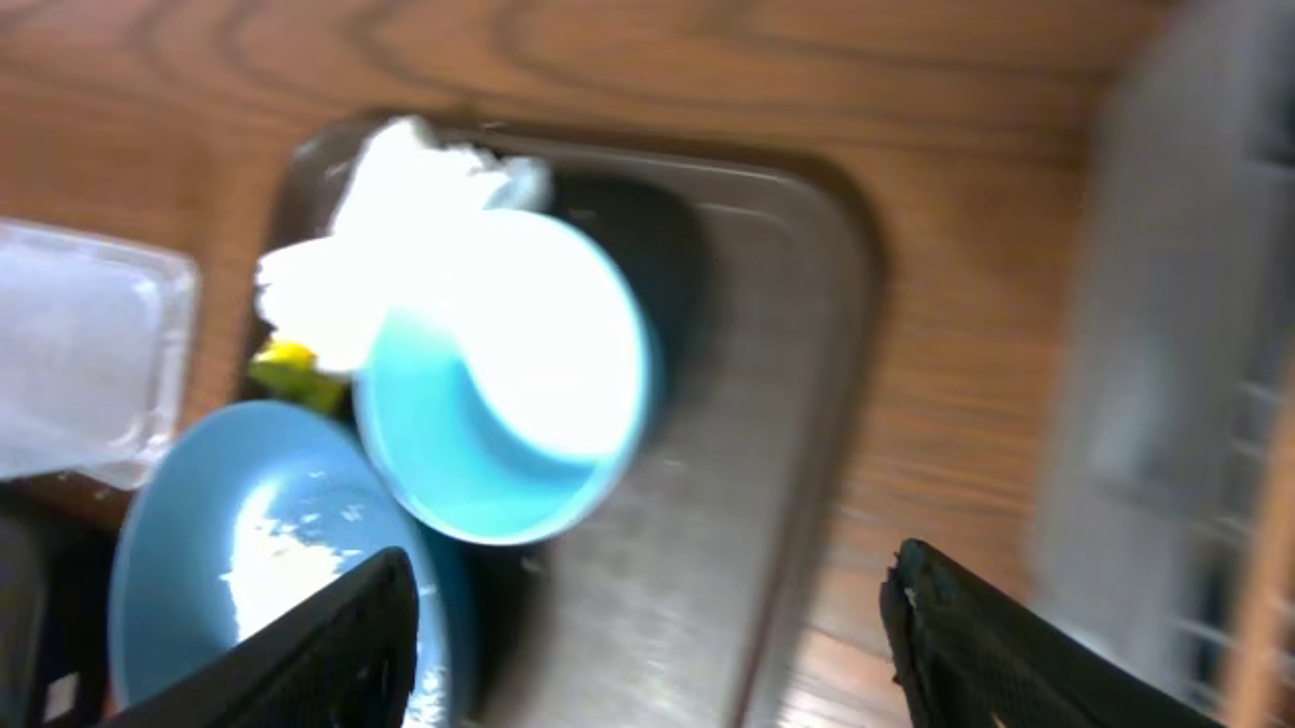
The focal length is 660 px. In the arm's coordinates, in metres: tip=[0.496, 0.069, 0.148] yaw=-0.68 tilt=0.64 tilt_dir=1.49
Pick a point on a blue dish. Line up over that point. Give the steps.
Blue dish: at (264, 512)
Going straight down, the gripper lands at: (808, 493)
Offset right in the picture ≈ -0.272 m
Offset up in the picture ≈ -0.023 m
Picture right, in the arm's axes = (cos(yaw), sin(yaw)) = (cos(-0.68), sin(-0.68)) = (0.778, -0.629)
Picture up, in the arm's axes = (-sin(yaw), cos(yaw)) = (0.629, 0.778)
Move = offset right × picture right + offset up × picture up = -0.272 × (0.778, -0.629) + (-0.023) × (0.629, 0.778) = (-0.226, 0.153) m
New position = tip + move = (0.496, 0.069) + (-0.226, 0.153) = (0.270, 0.222) m
Length of the move = √((-0.226)² + 0.153²) = 0.273 m
Already lined up (within 0.02 m)? 0.273 ≥ 0.02, so no
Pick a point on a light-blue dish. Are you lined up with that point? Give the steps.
Light-blue dish: at (500, 494)
Going straight down, the gripper lands at: (808, 493)
Offset right in the picture ≈ -0.114 m
Offset up in the picture ≈ -0.004 m
Picture right, in the arm's axes = (cos(yaw), sin(yaw)) = (cos(-0.68), sin(-0.68)) = (0.778, -0.629)
Picture up, in the arm's axes = (-sin(yaw), cos(yaw)) = (0.629, 0.778)
Move = offset right × picture right + offset up × picture up = -0.114 × (0.778, -0.629) + (-0.004) × (0.629, 0.778) = (-0.091, 0.069) m
New position = tip + move = (0.496, 0.069) + (-0.091, 0.069) = (0.405, 0.138) m
Length of the move = √((-0.091)² + 0.069²) = 0.114 m
Lined up (within 0.02 m)? 0.114 ≥ 0.02, so no
